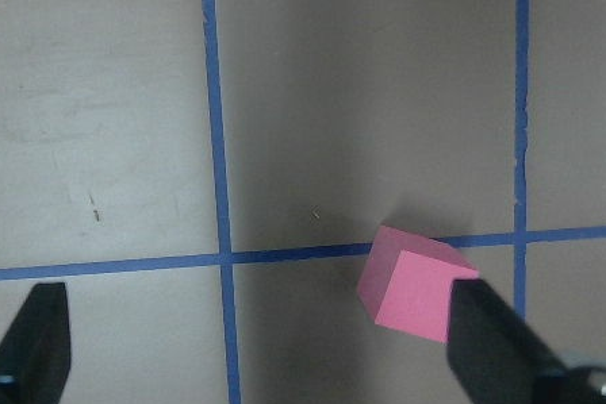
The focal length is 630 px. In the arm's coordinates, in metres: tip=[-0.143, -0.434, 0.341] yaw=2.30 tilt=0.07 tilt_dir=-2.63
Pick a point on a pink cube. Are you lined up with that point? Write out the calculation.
Pink cube: at (417, 283)
Where the gripper would land: (231, 127)
Gap right in the picture ~ 0.131 m
Gap up in the picture ~ -0.107 m
Picture right, in the arm's axes = (cos(yaw), sin(yaw)) = (cos(2.30), sin(2.30)) = (-0.666, 0.746)
Picture up, in the arm's axes = (-sin(yaw), cos(yaw)) = (-0.746, -0.666)
Move = gap right * picture right + gap up * picture up = 0.131 * (-0.666, 0.746) + (-0.107) * (-0.746, -0.666) = (-0.007, 0.169) m
Target = tip + move = (-0.143, -0.434) + (-0.007, 0.169) = (-0.150, -0.265) m
Distance to move = sqrt((-0.007)**2 + 0.169**2) = 0.169 m
Lined up (within 0.02 m)? 0.169 >= 0.02, so no
